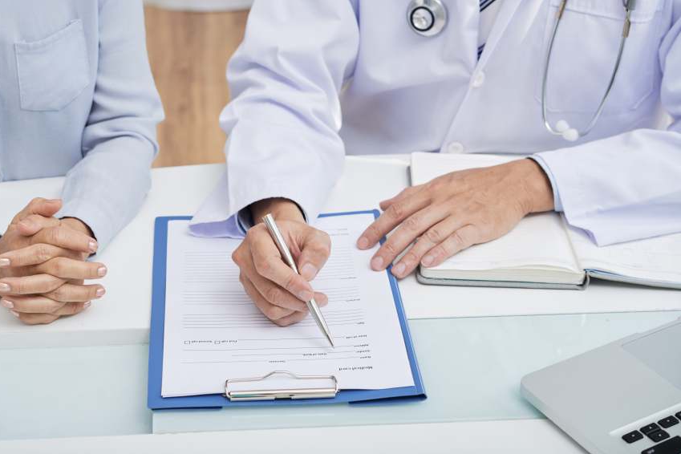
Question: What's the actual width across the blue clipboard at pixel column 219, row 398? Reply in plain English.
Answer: 234 mm, roughly.

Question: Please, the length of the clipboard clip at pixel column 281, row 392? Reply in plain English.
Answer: It's about 94 mm long.

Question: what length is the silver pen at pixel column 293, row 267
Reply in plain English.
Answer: Probably 135 mm.

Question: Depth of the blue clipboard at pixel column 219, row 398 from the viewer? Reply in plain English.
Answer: The camera is 1115 mm from the blue clipboard at pixel column 219, row 398.

